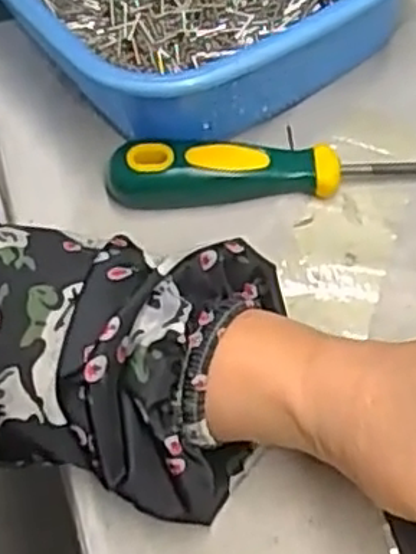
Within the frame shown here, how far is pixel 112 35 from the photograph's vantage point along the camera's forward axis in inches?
17.37

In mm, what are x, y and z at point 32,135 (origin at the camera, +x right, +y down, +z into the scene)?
(-89, -72, 424)

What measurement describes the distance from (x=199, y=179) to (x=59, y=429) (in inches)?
5.29

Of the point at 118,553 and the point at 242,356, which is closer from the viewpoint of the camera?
the point at 242,356

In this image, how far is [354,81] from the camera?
432mm

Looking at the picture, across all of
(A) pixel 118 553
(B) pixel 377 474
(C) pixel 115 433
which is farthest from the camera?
(A) pixel 118 553

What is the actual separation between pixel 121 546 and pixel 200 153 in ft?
0.553

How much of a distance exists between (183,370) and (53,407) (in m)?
0.049

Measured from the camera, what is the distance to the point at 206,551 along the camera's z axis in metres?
0.315

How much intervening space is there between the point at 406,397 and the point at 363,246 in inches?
5.31

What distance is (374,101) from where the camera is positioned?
0.427m

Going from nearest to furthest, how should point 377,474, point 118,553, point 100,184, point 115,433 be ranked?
point 377,474, point 115,433, point 118,553, point 100,184

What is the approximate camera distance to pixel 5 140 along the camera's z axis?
42.7 cm

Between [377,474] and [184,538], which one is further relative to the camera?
[184,538]

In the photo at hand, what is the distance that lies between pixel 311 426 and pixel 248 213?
14.2 centimetres

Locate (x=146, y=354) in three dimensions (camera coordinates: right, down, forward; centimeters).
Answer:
(-2.0, 2.5, 28.5)

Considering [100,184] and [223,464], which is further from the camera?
[100,184]

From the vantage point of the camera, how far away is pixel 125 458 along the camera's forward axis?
292mm

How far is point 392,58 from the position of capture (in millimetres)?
439

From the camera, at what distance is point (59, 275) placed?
1.014 ft

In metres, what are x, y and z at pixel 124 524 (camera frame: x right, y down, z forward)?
(-0.030, 0.090, 0.324)

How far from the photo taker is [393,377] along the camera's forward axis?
0.260 metres
